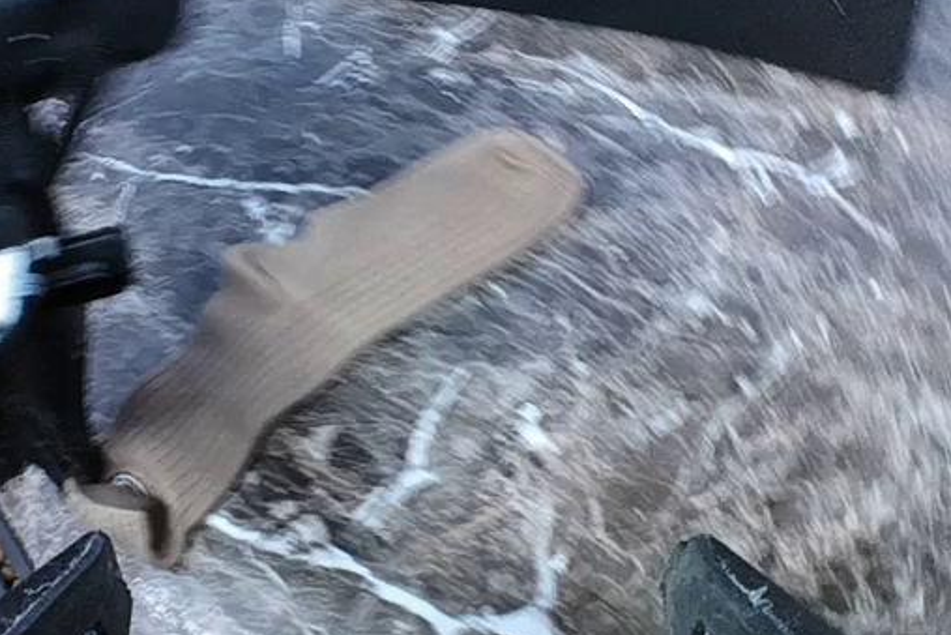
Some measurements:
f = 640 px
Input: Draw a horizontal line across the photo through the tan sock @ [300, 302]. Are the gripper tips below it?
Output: yes
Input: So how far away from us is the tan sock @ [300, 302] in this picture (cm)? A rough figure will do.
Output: 28 cm
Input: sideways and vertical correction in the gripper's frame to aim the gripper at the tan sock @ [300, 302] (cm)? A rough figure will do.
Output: left: 4 cm; down: 5 cm
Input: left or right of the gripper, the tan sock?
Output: left
